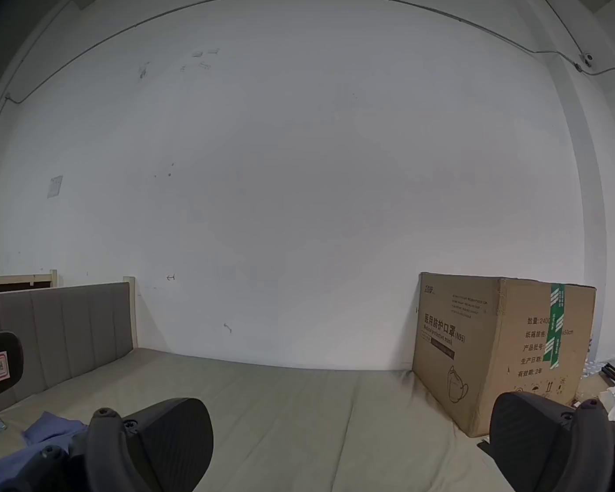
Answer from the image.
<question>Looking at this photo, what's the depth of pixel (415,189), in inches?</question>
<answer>That's 45.3 inches.</answer>
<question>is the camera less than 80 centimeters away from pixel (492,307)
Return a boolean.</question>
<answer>True</answer>
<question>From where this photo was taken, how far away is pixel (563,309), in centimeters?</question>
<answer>About 47.2 centimeters from the camera.</answer>
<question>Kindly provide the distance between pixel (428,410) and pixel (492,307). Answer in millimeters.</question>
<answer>Estimated: 436 millimeters.</answer>
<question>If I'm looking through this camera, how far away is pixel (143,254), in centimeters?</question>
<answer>Estimated at 120.1 centimeters.</answer>
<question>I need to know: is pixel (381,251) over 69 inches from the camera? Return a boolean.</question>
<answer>False</answer>
